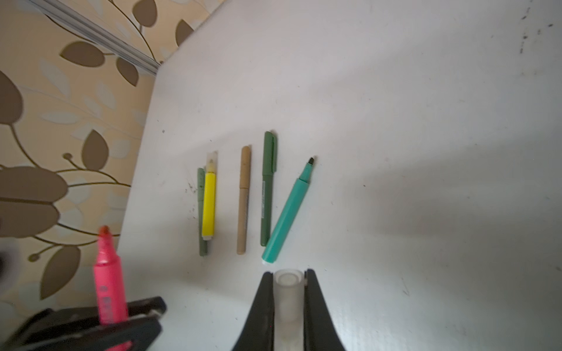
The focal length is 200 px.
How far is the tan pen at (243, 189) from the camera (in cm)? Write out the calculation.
Physical size ≈ 13.8 cm
Edges: (240, 254), (246, 146)
Apparent size = sqrt((246 - 240)^2 + (254 - 146)^2) = 108 px
Distance = focal length * physical size / apparent size = 200 * 13.8 / 108 = 25.6 cm
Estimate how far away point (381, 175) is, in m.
0.180
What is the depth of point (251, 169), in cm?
28.1
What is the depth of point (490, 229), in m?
0.133
